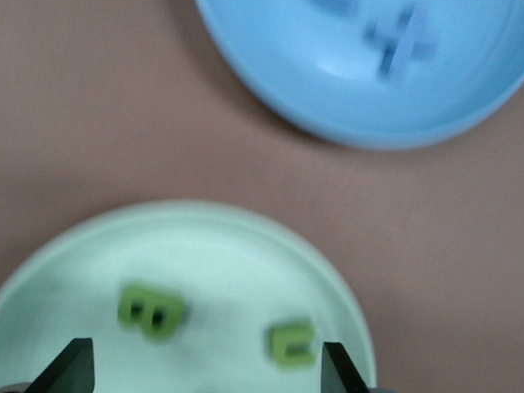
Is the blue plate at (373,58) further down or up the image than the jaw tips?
Up

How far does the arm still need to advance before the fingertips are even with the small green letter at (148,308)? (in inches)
1.1 in

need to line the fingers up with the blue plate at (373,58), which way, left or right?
Right

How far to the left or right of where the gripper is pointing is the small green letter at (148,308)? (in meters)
Left 0.032 m

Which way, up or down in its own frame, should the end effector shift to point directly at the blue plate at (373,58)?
Up

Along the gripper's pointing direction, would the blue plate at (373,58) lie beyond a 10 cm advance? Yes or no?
No

